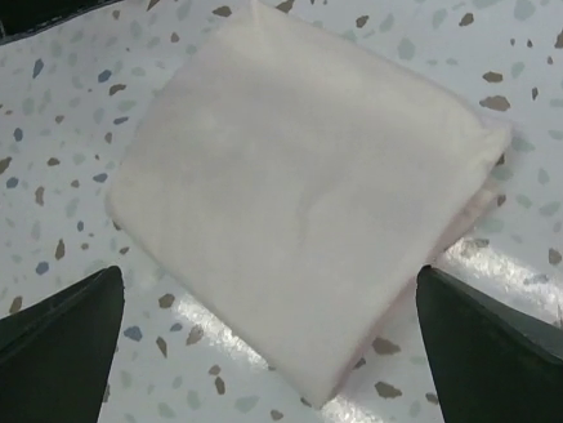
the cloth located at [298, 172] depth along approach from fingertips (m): 0.20
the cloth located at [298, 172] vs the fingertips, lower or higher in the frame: higher
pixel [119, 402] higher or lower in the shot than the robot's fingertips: lower
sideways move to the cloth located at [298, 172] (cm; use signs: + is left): -2
